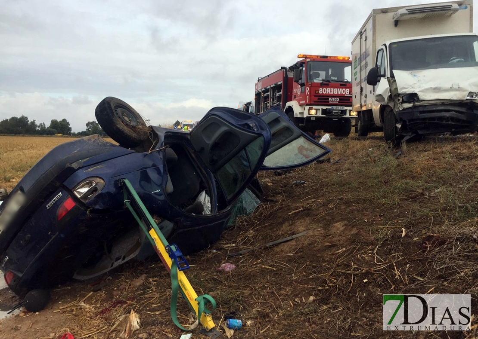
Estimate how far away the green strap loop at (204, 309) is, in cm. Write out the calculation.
Opposite edges: (199, 295), (199, 320)
True span ≈ 14.7 cm
Span in pixels = 320 - 295 = 25 px
Focal length ≈ 380 px
Distance = focal length · true span / span in pixels = 380 · 14.7 / 25 = 223.4 cm
